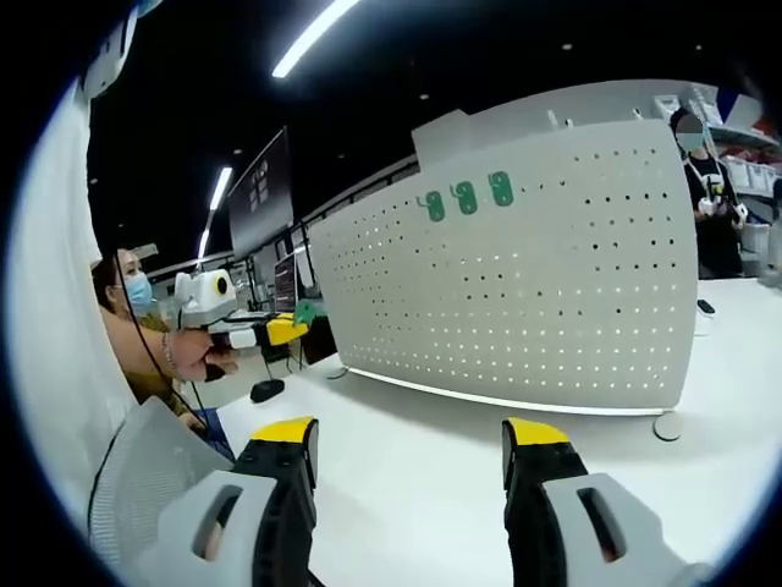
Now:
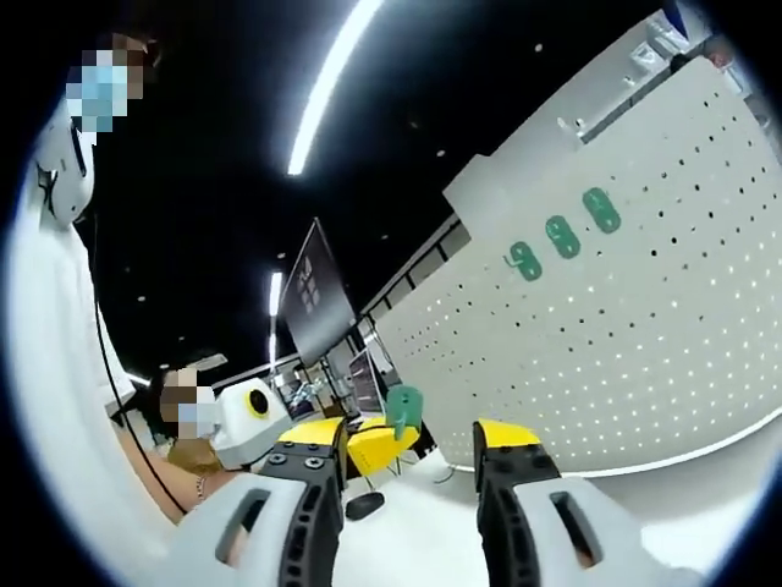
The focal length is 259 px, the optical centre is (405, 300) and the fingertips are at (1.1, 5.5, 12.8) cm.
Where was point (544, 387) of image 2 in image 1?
[443, 321]
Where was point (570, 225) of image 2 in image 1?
[474, 190]
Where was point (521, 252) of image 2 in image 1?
[433, 198]
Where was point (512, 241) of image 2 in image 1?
[430, 188]
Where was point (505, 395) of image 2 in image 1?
[409, 320]
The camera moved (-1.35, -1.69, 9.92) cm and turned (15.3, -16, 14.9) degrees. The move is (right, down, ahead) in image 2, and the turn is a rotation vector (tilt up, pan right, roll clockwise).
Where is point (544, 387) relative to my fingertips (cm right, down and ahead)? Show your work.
In image 1: (443, 321)
Lens distortion: too large to triangulate
Estimated depth ≈ 27.6 cm
Right of the camera ≈ 17.2 cm
Down from the camera ≈ 10.7 cm
From the fingertips = (right, down, depth) - fingertips = (17.2, 10.7, 27.6) - (1.1, 5.5, 12.8) = (16.1, 5.2, 14.8) cm
Is that point where the fingertips would close? no
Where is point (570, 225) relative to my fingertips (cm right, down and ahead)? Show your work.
In image 1: (474, 190)
Lens distortion: too large to triangulate
Estimated depth ≈ 20.8 cm
Right of the camera ≈ 16.0 cm
Down from the camera ≈ -7.3 cm
From the fingertips = (right, down, depth) - fingertips = (16.0, -7.3, 20.8) - (1.1, 5.5, 12.8) = (14.9, -12.8, 8.0) cm
Is that point where the fingertips would close? no
